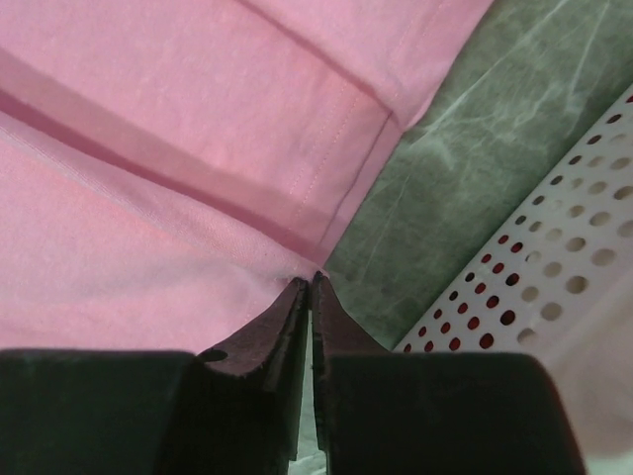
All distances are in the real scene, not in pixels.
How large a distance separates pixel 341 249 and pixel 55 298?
0.395 feet

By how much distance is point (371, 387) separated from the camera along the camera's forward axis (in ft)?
0.105

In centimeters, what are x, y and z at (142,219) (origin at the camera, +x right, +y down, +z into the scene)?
(-7.0, -0.6, 14.9)

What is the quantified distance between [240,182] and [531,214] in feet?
0.406

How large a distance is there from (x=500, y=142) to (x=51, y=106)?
179mm

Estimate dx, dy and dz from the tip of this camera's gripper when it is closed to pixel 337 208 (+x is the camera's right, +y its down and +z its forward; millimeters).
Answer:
(11, -30, 19)

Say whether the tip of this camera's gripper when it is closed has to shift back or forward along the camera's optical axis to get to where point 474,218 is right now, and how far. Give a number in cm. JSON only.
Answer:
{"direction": "forward", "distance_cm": 3.8}

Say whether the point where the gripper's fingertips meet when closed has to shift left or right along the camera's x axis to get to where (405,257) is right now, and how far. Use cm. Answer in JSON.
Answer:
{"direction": "right", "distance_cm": 4.4}

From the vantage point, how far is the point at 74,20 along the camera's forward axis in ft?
0.415

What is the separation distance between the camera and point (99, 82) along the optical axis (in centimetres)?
13.4

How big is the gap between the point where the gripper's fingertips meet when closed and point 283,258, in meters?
0.020

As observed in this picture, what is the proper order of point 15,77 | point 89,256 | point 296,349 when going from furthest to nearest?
point 89,256 → point 15,77 → point 296,349

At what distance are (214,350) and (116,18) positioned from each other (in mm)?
118

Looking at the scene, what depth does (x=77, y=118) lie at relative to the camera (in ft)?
0.448

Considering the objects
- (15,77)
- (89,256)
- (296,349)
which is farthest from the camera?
(89,256)

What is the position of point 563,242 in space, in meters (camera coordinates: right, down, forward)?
(0.087, 0.003, 0.140)

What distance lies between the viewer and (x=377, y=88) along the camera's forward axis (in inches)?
5.87

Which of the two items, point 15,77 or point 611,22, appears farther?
point 611,22

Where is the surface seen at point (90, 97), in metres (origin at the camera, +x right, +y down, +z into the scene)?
(-0.082, -0.048, 0.135)

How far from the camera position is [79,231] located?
149 millimetres

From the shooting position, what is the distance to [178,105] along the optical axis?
5.59 inches

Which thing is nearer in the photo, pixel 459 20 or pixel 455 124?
pixel 459 20

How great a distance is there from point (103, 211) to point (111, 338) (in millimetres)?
58

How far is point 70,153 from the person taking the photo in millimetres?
139

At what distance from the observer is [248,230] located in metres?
0.158

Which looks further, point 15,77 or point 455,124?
point 455,124

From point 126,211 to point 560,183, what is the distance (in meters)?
0.177
